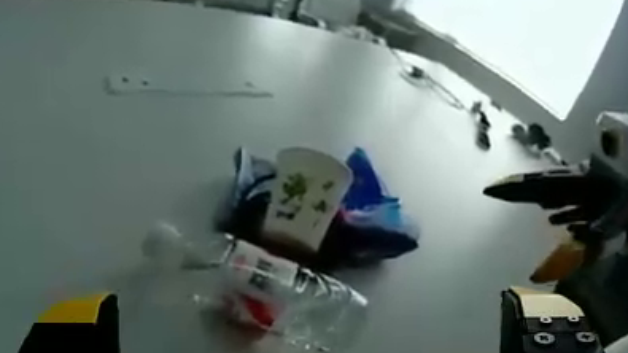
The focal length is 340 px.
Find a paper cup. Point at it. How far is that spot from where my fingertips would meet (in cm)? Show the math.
Where the fingertips would meet: pixel (294, 285), depth ≈ 12.4 cm
Paper cup: pixel (315, 180), depth ≈ 29.4 cm
Forward = object depth − fingertip depth = 29.4 − 12.4 = 17.0 cm
Right of the fingertips ≈ 1.5 cm
Down from the fingertips ≈ -2.9 cm
Straight-line distance = √(forward² + right² + down²) = √(17.0² + 1.5² + (-2.9)²) = 17.3 cm
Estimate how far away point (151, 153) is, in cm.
36.3
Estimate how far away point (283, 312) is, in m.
0.223
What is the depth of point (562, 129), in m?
1.717
